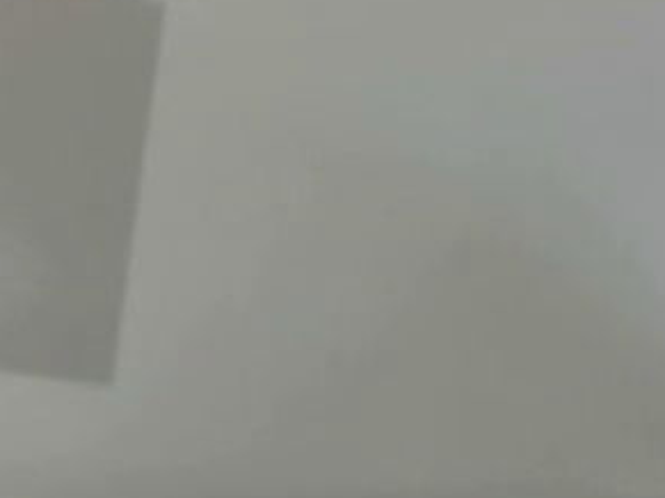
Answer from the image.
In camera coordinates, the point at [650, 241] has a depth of 5.6 inches.
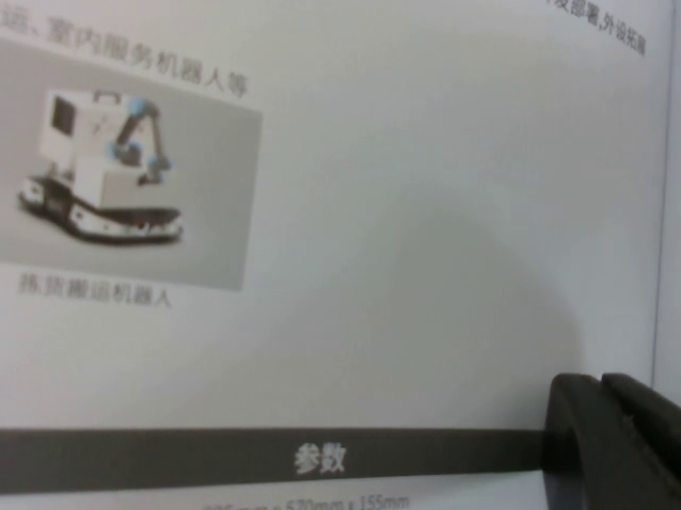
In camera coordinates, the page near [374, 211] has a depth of 5.4 inches.
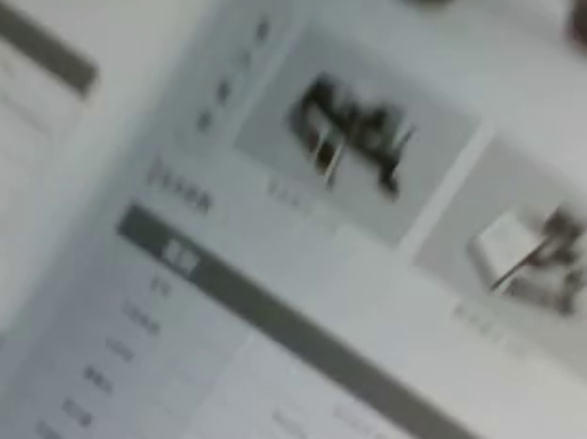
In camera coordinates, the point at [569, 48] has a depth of 9.1 inches.
